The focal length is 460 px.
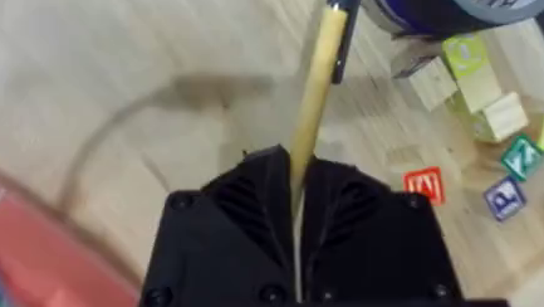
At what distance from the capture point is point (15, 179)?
1.033 feet

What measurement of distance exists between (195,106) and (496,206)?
0.788 feet

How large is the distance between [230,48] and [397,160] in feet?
0.511

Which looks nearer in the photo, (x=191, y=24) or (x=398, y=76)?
(x=191, y=24)

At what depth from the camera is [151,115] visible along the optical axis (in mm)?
324

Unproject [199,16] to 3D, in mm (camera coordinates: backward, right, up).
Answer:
(-320, -51, 95)

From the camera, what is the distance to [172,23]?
0.318m

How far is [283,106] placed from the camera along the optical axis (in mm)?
339

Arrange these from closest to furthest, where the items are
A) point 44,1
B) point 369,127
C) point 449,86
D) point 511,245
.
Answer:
point 44,1 < point 449,86 < point 369,127 < point 511,245

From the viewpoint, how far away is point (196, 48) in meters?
0.323

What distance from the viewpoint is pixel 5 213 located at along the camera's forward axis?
0.885 ft

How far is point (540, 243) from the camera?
0.395 metres

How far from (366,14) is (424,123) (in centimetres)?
9.8

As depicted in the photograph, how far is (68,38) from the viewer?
0.308 metres

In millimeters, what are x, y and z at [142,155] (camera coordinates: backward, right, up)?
(-326, -90, -1)

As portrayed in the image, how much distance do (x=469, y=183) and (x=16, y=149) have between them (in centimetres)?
33.4

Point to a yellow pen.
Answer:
(319, 73)

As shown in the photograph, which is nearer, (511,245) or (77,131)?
(77,131)
